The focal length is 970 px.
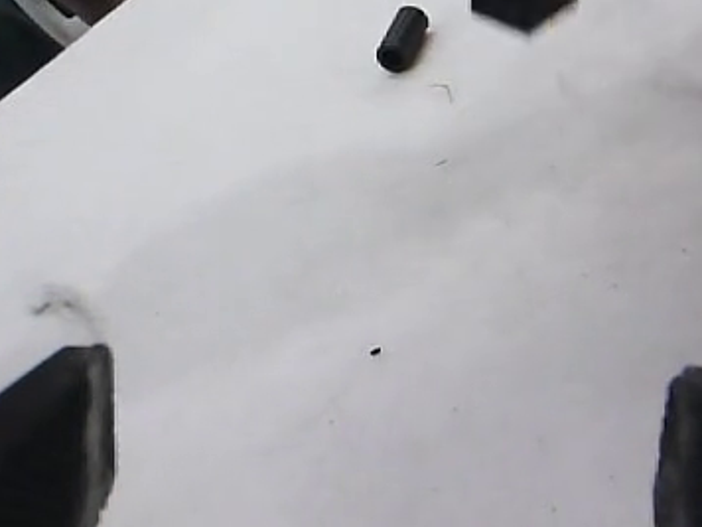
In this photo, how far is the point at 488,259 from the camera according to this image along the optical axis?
34.8 centimetres

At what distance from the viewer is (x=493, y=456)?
0.291 meters

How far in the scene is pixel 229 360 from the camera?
382 mm

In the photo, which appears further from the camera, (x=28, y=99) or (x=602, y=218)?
(x=28, y=99)

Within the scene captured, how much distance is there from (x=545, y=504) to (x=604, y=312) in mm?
67

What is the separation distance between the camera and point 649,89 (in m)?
0.368

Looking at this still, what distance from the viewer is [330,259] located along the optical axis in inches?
15.52

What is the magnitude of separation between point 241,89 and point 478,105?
0.569 feet

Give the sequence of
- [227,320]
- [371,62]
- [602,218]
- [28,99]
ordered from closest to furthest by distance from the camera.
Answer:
[602,218]
[227,320]
[371,62]
[28,99]

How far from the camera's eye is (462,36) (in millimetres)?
463

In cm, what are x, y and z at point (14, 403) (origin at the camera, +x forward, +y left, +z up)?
(10.2, 3.5, -1.4)

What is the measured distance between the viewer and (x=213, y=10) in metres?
0.639

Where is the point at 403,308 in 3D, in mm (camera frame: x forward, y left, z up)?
(353, -19, -17)

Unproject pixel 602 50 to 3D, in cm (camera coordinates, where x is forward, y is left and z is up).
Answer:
(39.9, -10.8, 9.1)

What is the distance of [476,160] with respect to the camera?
391mm

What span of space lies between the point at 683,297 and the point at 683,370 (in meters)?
0.027

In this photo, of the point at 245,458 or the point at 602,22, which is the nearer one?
the point at 245,458

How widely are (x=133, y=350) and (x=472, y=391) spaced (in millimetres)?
170

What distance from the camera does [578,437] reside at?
281 millimetres

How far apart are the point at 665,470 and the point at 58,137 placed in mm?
558

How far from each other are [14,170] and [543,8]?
439mm

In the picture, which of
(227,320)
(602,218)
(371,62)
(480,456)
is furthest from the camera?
(371,62)

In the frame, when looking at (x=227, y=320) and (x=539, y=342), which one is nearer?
(x=539, y=342)
